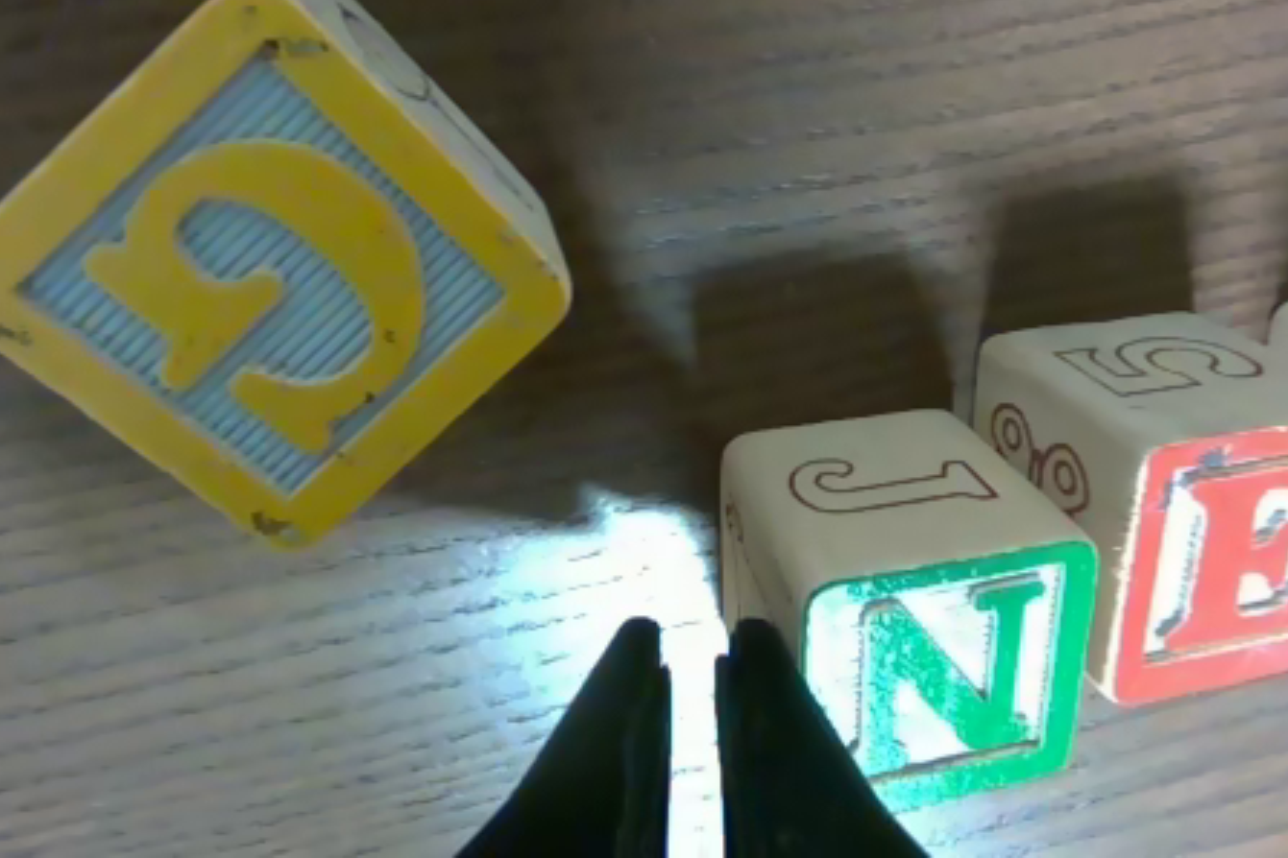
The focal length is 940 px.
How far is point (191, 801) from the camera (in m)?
0.110
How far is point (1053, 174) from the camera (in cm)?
10.6
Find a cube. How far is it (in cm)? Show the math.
Pixel: (266, 272)
Edges: (103, 105), (429, 439)
Apparent size = √((429 - 103)² + (439 - 105)²) = 467 px
True size ≈ 3.0 cm
Distance = focal length × true size / apparent size = 940 × 3.0 / 467 = 6.0 cm
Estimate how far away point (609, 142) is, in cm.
9.4
